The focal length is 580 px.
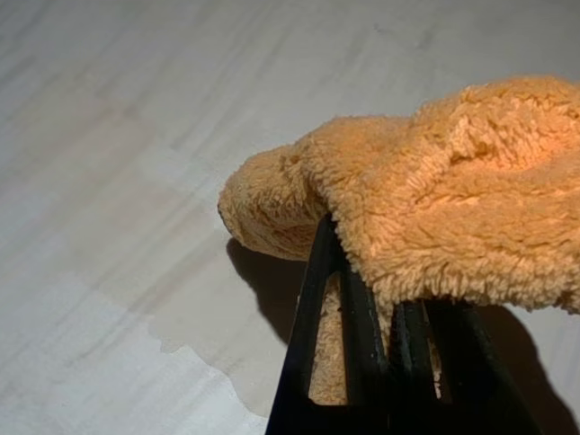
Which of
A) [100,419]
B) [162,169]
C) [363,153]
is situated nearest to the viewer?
[363,153]

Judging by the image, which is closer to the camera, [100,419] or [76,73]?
[100,419]

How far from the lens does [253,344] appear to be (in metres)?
0.264

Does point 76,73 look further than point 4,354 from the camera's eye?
Yes

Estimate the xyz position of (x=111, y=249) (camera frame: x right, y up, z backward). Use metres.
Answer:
(-0.085, -0.016, -0.286)

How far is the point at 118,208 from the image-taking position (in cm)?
29.4

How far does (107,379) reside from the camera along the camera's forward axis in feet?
0.854

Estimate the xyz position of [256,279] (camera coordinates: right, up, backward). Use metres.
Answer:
(-0.016, -0.030, -0.277)

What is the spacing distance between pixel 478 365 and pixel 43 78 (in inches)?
12.04

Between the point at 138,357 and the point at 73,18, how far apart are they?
0.657 ft

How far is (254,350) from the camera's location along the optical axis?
263 mm

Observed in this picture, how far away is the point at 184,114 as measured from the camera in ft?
1.035

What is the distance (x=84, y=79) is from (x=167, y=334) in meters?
0.151

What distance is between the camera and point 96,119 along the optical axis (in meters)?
0.315

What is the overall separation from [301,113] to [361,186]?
21.5 centimetres

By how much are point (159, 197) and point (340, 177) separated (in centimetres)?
19.9

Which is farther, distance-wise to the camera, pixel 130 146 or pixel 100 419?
pixel 130 146

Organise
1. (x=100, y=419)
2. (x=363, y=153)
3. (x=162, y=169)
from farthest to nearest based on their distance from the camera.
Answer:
(x=162, y=169)
(x=100, y=419)
(x=363, y=153)

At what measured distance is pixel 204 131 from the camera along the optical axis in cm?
31.1

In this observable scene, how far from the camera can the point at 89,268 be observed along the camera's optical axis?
0.924ft

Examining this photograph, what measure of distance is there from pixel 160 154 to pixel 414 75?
14.5 centimetres

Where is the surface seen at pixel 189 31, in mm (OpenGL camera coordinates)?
(-56, 104, -338)

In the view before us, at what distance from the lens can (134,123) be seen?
31.4 centimetres
